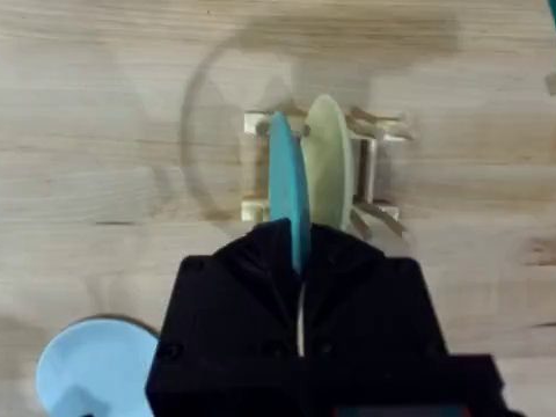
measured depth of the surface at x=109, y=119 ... 32.8 cm
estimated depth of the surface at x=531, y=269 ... 37.0 cm
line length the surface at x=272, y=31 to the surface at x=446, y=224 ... 21.2 cm
